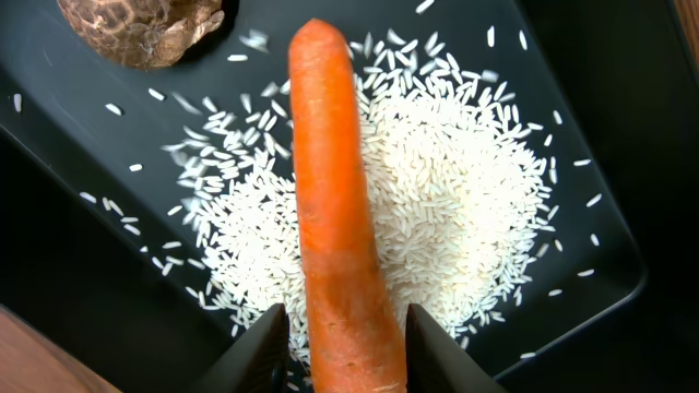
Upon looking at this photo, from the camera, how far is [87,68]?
0.376 feet

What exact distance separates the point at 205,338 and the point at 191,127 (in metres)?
0.09

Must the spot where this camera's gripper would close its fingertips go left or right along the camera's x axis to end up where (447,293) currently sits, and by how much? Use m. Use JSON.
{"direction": "right", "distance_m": 0.043}

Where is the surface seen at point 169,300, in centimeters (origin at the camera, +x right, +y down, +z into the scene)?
(-7.2, 4.1, 14.0)

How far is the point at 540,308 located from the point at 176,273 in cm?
15.8

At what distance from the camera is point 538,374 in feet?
0.55

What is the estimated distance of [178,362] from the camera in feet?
0.43

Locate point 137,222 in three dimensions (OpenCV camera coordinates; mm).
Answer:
(-80, 9, 132)

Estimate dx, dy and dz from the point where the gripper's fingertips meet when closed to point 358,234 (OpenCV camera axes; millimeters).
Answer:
(4, -22, 18)

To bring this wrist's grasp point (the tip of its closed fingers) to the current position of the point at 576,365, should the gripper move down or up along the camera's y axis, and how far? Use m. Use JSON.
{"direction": "down", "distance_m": 0.043}

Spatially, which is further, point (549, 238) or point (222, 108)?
point (549, 238)

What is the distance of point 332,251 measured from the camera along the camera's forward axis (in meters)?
0.11

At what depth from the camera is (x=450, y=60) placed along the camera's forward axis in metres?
0.12

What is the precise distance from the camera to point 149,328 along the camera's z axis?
130 mm

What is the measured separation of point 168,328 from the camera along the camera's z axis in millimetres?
136

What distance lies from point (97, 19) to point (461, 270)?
153mm

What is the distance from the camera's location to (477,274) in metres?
0.15

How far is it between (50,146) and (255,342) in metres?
0.11

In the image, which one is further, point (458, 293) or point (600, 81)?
point (458, 293)

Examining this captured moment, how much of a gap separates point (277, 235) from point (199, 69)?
0.06 m

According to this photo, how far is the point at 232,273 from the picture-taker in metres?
0.14

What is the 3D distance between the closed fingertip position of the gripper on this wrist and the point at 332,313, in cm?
2.2

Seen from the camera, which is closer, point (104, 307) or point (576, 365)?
point (104, 307)

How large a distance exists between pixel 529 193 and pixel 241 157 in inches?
4.39

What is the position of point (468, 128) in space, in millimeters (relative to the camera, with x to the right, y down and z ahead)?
(43, -25, 130)
